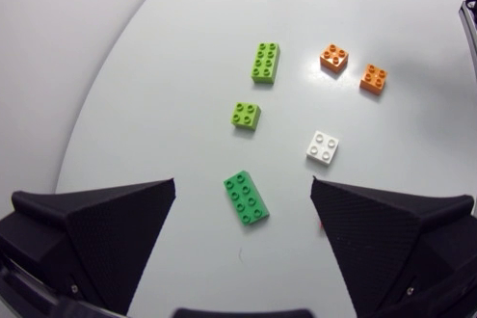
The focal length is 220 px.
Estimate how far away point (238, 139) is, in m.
0.31
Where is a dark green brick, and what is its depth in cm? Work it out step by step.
Location: (247, 198)
Opposite edges: (232, 204), (258, 191)
Size in the image = sqrt((258 - 232)^2 + (204 - 191)^2) = 29 px
Real size ≈ 3.6 cm
Distance from the camera = focal length * real size / size in the image = 220 * 3.6 / 29 = 27.3 cm
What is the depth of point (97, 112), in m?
0.46
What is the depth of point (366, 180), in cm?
23.1
